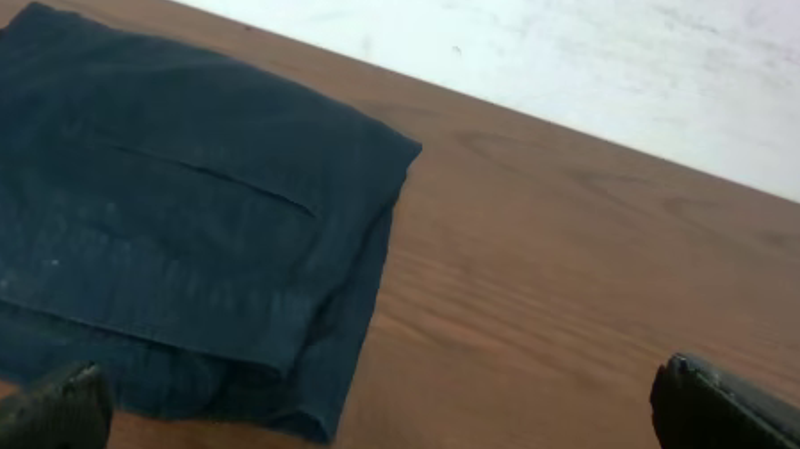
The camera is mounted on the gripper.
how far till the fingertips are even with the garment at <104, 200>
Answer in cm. 16.8cm.
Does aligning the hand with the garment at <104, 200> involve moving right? No.
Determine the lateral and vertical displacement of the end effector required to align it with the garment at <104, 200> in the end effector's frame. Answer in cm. Left 13.0cm, down 5.4cm.
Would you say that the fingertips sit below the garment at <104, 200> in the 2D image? Yes.
